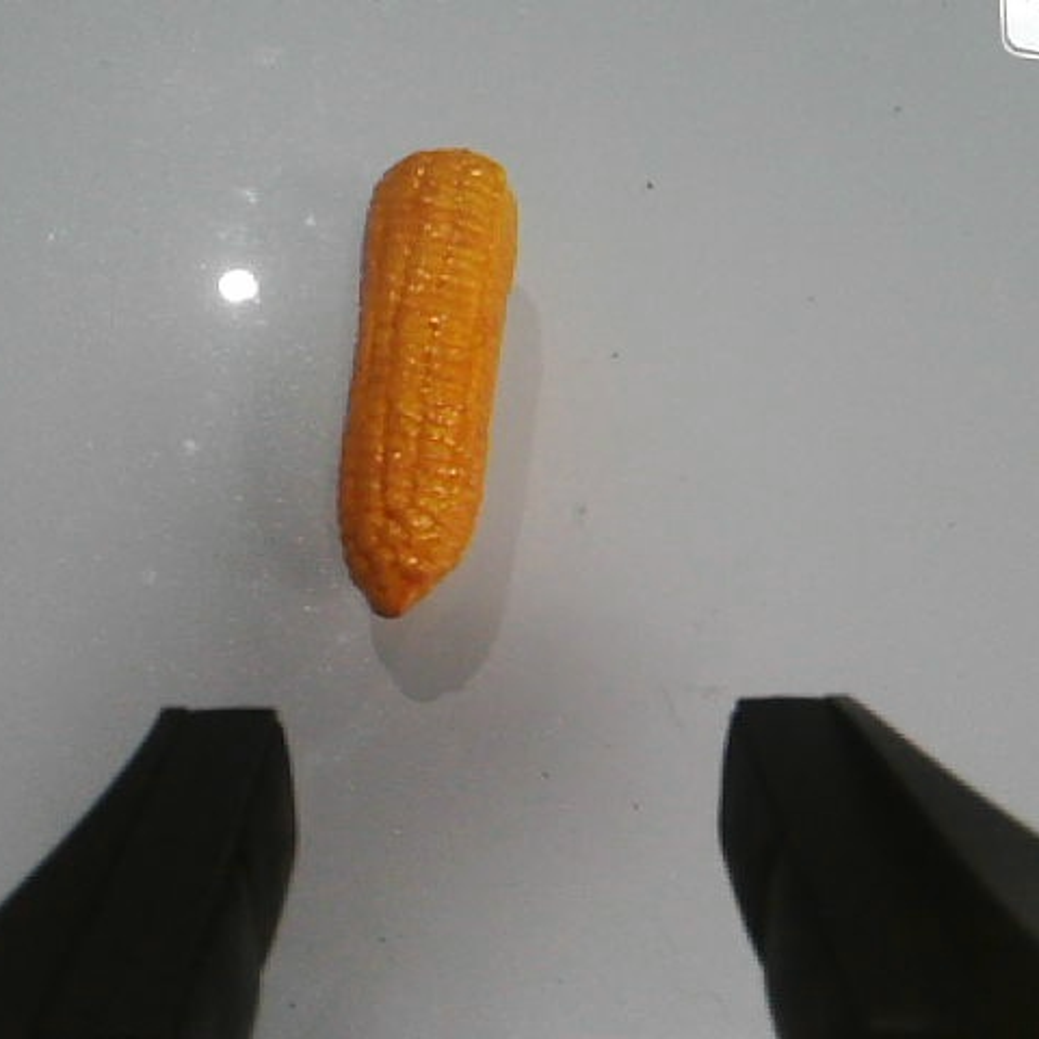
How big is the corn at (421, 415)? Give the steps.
Physical span ≈ 13.2 cm
Edge pixels: (401, 613), (450, 150)
Span in pixels = √((450 − 401)² + (613 − 150)²) = 466 px
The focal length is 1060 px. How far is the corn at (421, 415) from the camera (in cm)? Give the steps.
Distance from the camera = focal length × physical span ÷ span in pixels = 1060 × 13.2 ÷ 466 = 30.0 cm
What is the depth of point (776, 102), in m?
0.368
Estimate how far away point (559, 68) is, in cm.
36.9
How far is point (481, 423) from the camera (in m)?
0.286
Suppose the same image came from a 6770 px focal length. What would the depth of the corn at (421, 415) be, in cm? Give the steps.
Distance from the camera = focal length × physical span ÷ span in pixels = 6770 × 13.2 ÷ 466 = 191.8 cm
